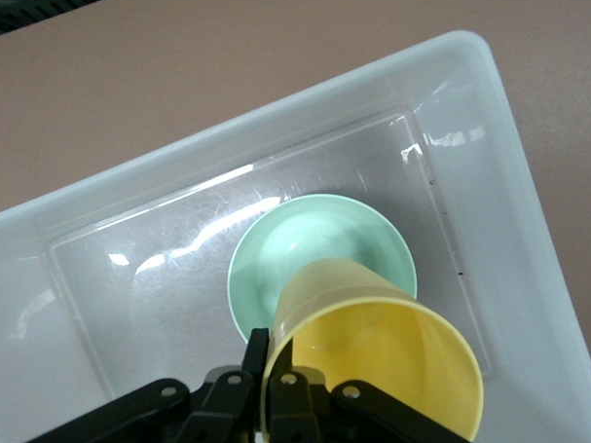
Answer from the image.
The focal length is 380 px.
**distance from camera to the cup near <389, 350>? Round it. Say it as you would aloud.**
twenty centimetres

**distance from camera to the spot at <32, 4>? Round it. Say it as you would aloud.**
twenty-nine centimetres

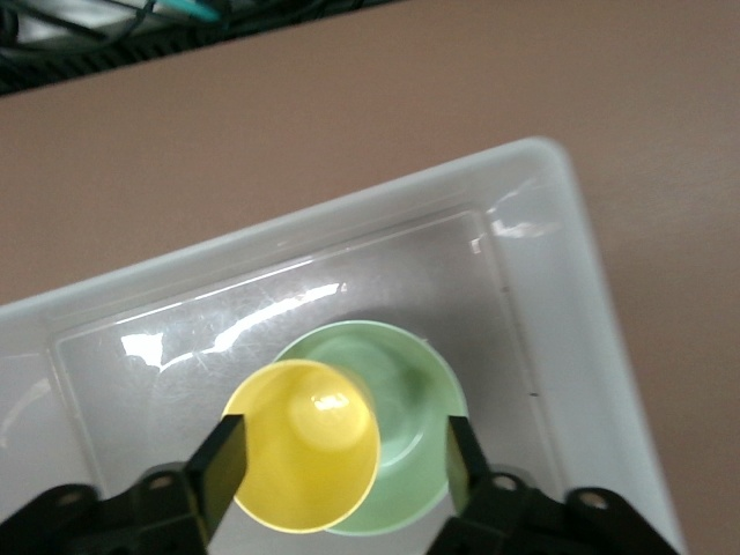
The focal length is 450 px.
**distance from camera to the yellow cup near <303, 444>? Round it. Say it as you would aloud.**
twenty-eight centimetres

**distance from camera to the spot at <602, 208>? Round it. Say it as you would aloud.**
twenty-nine centimetres

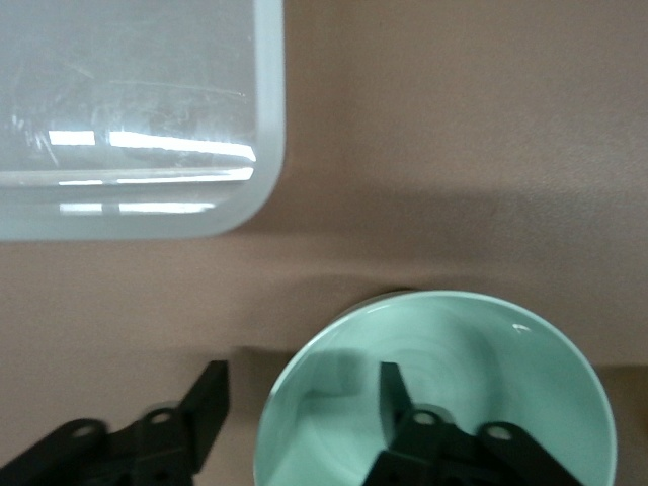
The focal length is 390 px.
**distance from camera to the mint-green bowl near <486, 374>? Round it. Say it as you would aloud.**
seventeen centimetres

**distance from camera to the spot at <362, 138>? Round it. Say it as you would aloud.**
sixteen centimetres

